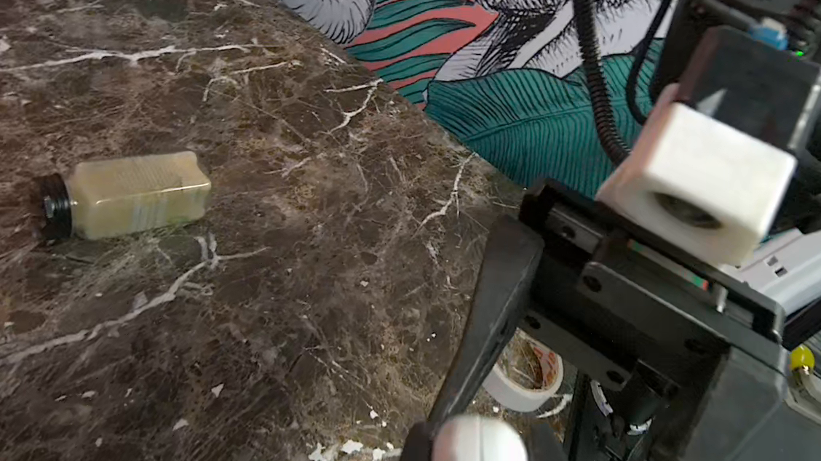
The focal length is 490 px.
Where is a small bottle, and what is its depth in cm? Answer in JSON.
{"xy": [130, 197], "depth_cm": 35.4}
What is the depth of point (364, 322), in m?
0.43
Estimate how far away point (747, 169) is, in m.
0.10
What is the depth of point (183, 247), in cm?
39.3
